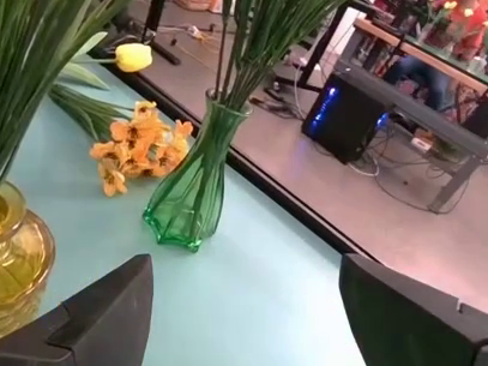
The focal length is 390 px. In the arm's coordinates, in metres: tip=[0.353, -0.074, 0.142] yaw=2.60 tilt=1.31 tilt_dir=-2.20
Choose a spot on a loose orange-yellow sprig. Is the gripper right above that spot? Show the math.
Loose orange-yellow sprig: at (137, 144)
Where the gripper would land: below the image
Error right in the image ≈ -0.052 m
Error up in the image ≈ 0.246 m
Image right, in the arm's axes = (cos(yaw), sin(yaw)) = (cos(2.60), sin(2.60)) = (-0.857, 0.516)
Image up, in the arm's axes = (-sin(yaw), cos(yaw)) = (-0.516, -0.857)
Move = error right × image right + error up × image up = -0.052 × (-0.857, 0.516) + 0.246 × (-0.516, -0.857) = (-0.082, -0.238) m
New position = tip + move = (0.353, -0.074) + (-0.082, -0.238) = (0.271, -0.312) m
Length of the move = √((-0.082)² + (-0.238)²) = 0.252 m
Lined up (within 0.02 m)? 0.252 ≥ 0.02, so no
